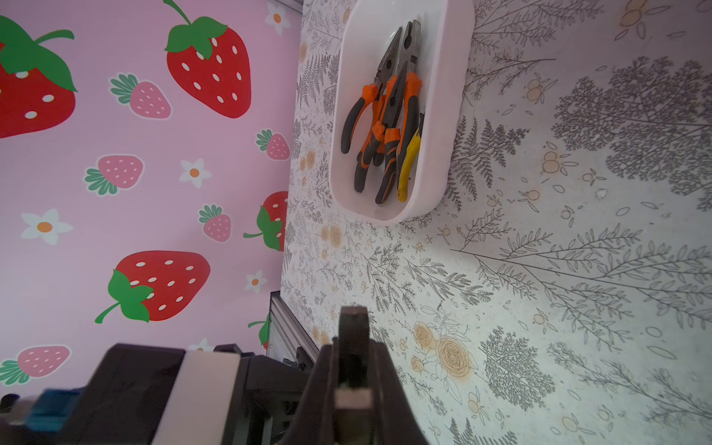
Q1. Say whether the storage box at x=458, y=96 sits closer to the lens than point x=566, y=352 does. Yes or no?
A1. no

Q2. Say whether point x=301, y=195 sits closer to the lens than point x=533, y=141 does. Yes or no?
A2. no

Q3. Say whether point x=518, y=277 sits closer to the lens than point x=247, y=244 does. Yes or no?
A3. yes

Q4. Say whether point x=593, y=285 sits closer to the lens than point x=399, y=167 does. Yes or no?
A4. yes

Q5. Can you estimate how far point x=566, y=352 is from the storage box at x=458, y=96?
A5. 23.2 centimetres

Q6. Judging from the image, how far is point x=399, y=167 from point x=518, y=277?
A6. 17.1 centimetres

